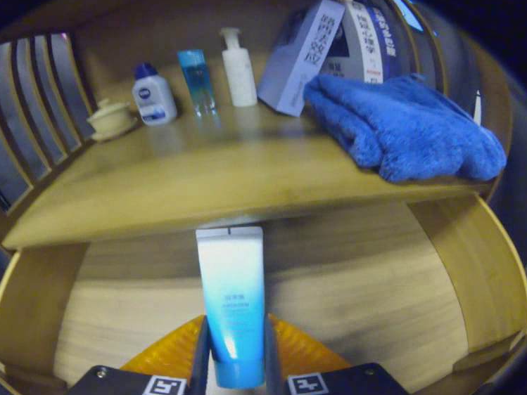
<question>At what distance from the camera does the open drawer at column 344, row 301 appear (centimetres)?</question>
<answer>21.4 centimetres.</answer>
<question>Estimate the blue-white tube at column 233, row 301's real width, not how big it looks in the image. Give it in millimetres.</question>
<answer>38 millimetres.</answer>
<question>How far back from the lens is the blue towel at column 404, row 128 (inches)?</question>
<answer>4.3 inches.</answer>
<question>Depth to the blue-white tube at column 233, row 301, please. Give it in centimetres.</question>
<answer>13.7 centimetres.</answer>
